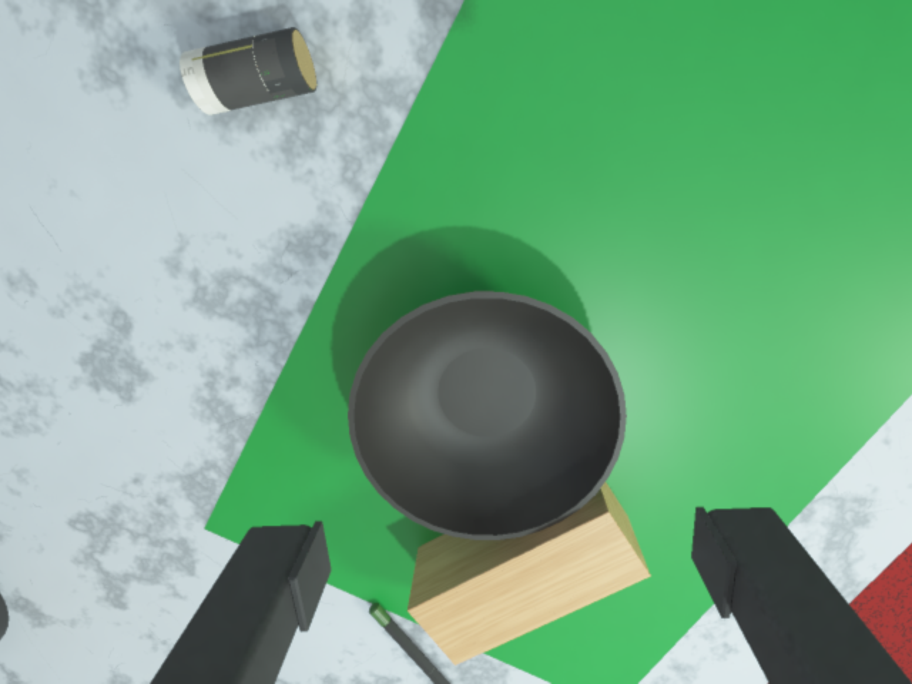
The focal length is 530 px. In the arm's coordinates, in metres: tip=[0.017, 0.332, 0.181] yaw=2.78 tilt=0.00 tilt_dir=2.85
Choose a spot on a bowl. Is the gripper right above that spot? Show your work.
Bowl: pixel (486, 415)
Spot straight below the gripper: (496, 307)
Offset right in the image ≈ -0.009 m
Offset up in the image ≈ -0.069 m
Image right, in the arm's axes = (cos(yaw), sin(yaw)) = (cos(2.78), sin(2.78)) = (-0.935, 0.354)
Image up, in the arm's axes = (-sin(yaw), cos(yaw)) = (-0.354, -0.935)
Move = offset right × image right + offset up × image up = -0.009 × (-0.935, 0.354) + (-0.069) × (-0.354, -0.935) = (0.033, 0.061) m
Target = tip + move = (0.017, 0.332) + (0.033, 0.061) = (0.050, 0.393) m
Distance to move = √(0.033² + 0.061²) = 0.069 m
Lined up (within 0.02 m)? 0.069 ≥ 0.02, so no
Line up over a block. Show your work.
Block: pixel (522, 577)
Spot straight below the gripper: (496, 307)
Offset right in the image ≈ 0.006 m
Offset up in the image ≈ -0.142 m
Image right, in the arm's axes = (cos(yaw), sin(yaw)) = (cos(2.78), sin(2.78)) = (-0.935, 0.354)
Image up, in the arm's axes = (-sin(yaw), cos(yaw)) = (-0.354, -0.935)
Move = offset right × image right + offset up × image up = 0.006 × (-0.935, 0.354) + (-0.142) × (-0.354, -0.935) = (0.045, 0.135) m
Target = tip + move = (0.017, 0.332) + (0.045, 0.135) = (0.062, 0.467) m
Distance to move = √(0.045² + 0.135²) = 0.142 m
Lined up before moving (within 0.02 m)? 0.142 ≥ 0.02, so no
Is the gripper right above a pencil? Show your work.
Pencil: pixel (406, 644)
Spot straight below the gripper: (496, 307)
Offset right in the image ≈ -0.073 m
Offset up in the image ≈ -0.235 m
Image right, in the arm's axes = (cos(yaw), sin(yaw)) = (cos(2.78), sin(2.78)) = (-0.935, 0.354)
Image up, in the arm's axes = (-sin(yaw), cos(yaw)) = (-0.354, -0.935)
Move = offset right × image right + offset up × image up = -0.073 × (-0.935, 0.354) + (-0.235) × (-0.354, -0.935) = (0.151, 0.194) m
Target = tip + move = (0.017, 0.332) + (0.151, 0.194) = (0.168, 0.526) m
Distance to move = √(0.151² + 0.194²) = 0.246 m
Lined up (within 0.02 m)? 0.246 ≥ 0.02, so no
